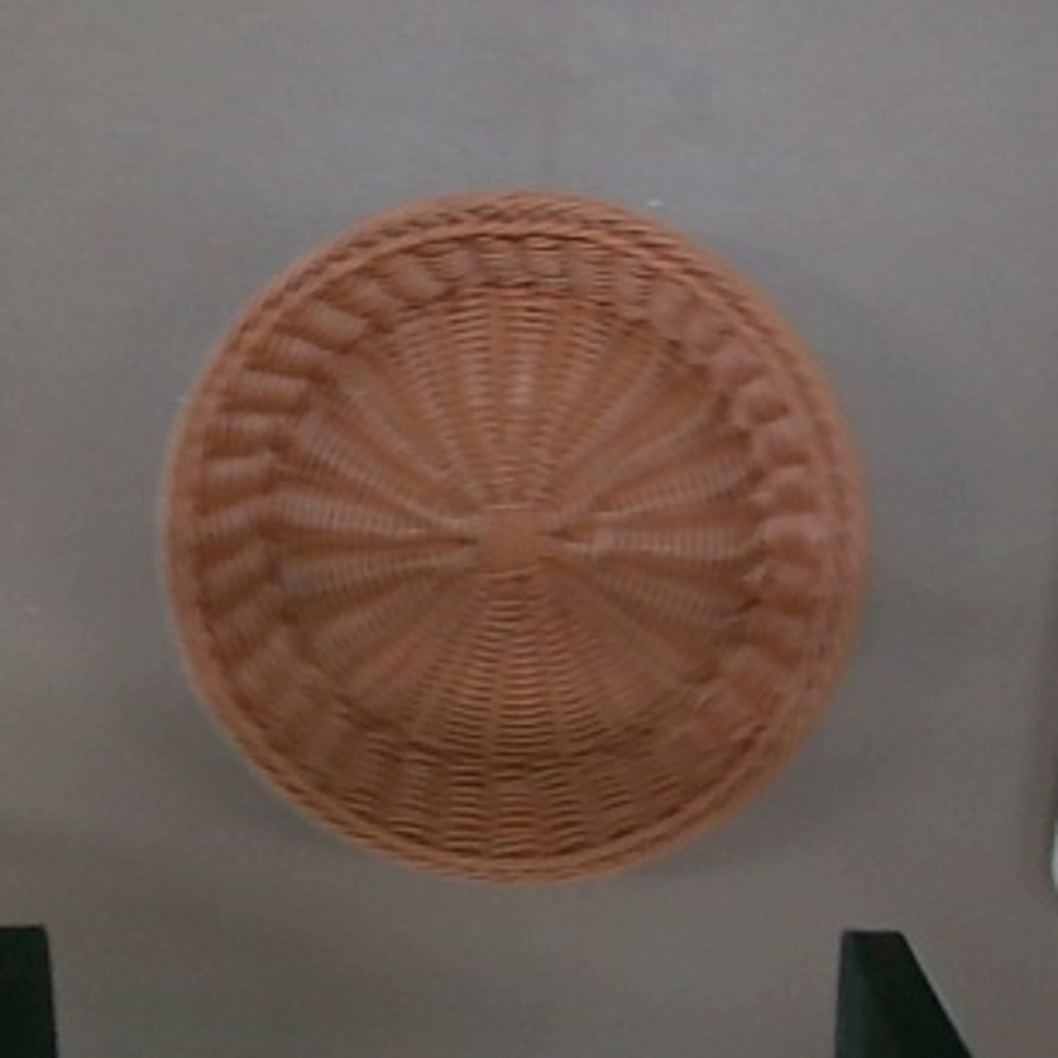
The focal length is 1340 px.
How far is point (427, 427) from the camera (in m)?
0.589
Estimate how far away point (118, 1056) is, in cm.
66.0
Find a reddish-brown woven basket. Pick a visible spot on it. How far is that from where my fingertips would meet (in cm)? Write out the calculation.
Where the fingertips would meet: at (456, 949), depth ≈ 16.3 cm
Reddish-brown woven basket: at (520, 520), depth ≈ 59.3 cm
Ahead = object depth − fingertip depth = 59.3 − 16.3 = 43.0 cm
Right of the fingertips ≈ -0.4 cm
Down from the fingertips ≈ -5.4 cm
Straight-line distance = √(ahead² + right² + down²) = √(43.0² + (-0.4)² + (-5.4)²) = 43.3 cm
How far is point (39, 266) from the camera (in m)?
0.599
